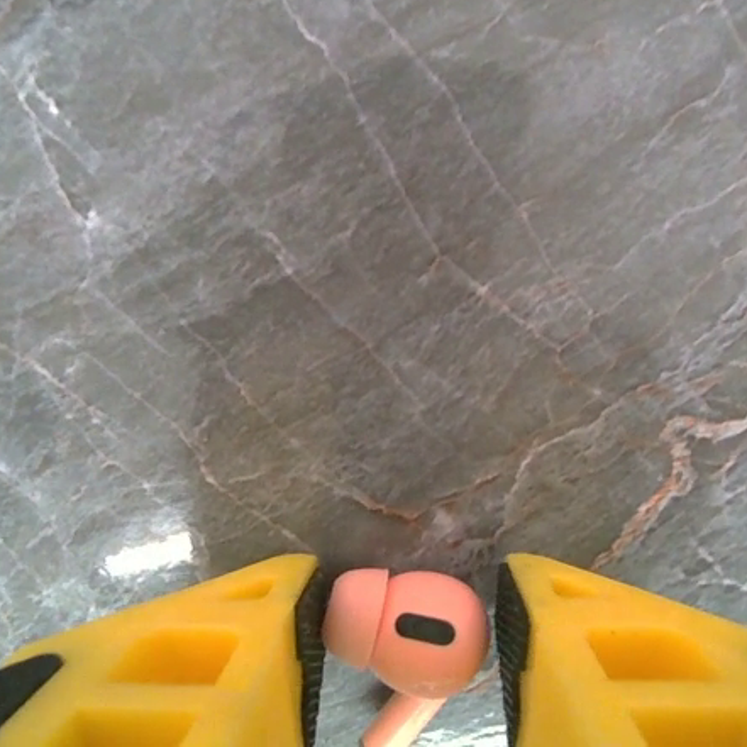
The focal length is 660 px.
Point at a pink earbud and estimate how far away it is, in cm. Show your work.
Position in the image: (414, 627)
Endpoints: (339, 658), (483, 658)
Size in the image = 483 − 339 = 144 px
Physical size ≈ 1.9 cm
Distance from the camera = focal length × physical size ÷ size in the image = 660 × 1.9 ÷ 144 = 8.7 cm
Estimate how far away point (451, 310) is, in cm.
8.3
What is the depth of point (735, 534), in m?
0.093
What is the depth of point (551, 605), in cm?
7.3
